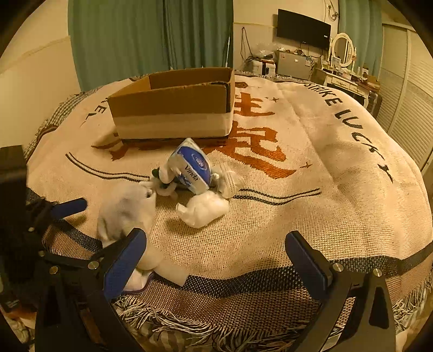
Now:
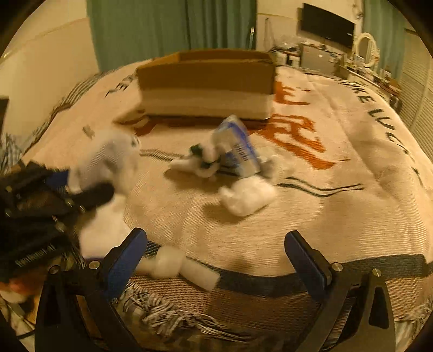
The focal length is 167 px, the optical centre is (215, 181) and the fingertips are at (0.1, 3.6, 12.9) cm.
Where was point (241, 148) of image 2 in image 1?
[191, 169]
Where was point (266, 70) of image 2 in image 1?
[221, 91]
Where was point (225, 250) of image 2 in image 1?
[185, 258]
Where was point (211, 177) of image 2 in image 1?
[172, 195]
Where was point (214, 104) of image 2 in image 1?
[178, 126]
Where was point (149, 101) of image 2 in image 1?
[121, 127]
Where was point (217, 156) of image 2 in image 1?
[172, 177]
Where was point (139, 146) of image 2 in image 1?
[114, 170]
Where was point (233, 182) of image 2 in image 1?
[190, 198]
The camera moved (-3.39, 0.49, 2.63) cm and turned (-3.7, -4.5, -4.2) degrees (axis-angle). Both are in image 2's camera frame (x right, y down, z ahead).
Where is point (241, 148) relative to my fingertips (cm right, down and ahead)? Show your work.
Match in image 1: (191, 169)
Lens distortion: small
Corrected for the turn = (191, 169) rotated by (3.7, 4.5, 4.2) degrees = (205, 157)
Shift in x = 205 - 241 = -36 px
Pixels from centre = 205 - 215 = -10 px
Depth = (focal length * move right - pixels from centre * move ahead) / shift = (167 * (-3.39) - (-10) * 2.63) / (-36) = (-566.13 - (-26.3)) / (-36) = -539.83 / (-36) = 15.0 cm
Right of the camera = (x - centre x) * depth / focal length = (241 - 215) * 15.0 / 167 = 2.3 cm
Down from the camera = (y - centre y) * depth / focal length = (148 - 181) * 15.0 / 167 = -3.0 cm
From the fingertips = (right, down, depth) - fingertips = (2.3, -3.0, 15.0) - (0.1, 3.6, 12.9) = (2.2, -6.6, 2.1) cm
Between the fingers? no
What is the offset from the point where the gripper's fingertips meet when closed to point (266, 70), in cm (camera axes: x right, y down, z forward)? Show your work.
Match in image 1: (221, 91)
Lens distortion: too large to triangulate
Depth by eye ~ 17.6 cm
Right of the camera ~ 6.7 cm
Down from the camera ~ -14.6 cm
From the fingertips = (right, down, depth) - fingertips = (6.7, -14.6, 17.6) - (0.1, 3.6, 12.9) = (6.6, -18.2, 4.7) cm
Between the fingers? no
